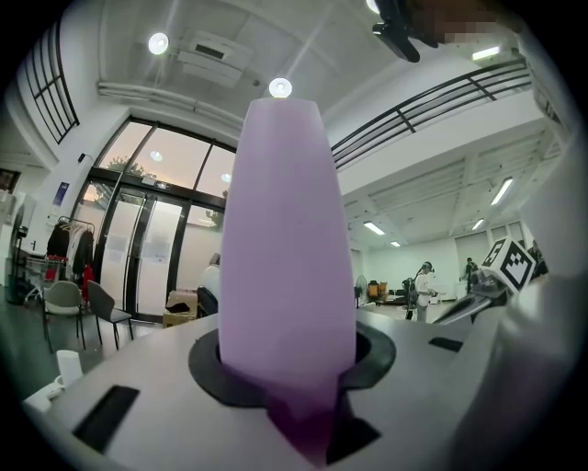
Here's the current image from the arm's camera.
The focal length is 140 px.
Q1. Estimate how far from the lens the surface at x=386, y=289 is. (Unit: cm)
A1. 521 cm.

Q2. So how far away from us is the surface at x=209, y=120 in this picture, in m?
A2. 2.81 m.

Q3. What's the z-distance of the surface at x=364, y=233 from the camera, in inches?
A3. 180 in.

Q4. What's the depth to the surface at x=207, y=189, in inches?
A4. 115 in.

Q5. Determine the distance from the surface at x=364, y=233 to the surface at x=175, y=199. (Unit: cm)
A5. 557 cm.

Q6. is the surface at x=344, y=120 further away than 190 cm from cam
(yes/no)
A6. Yes.

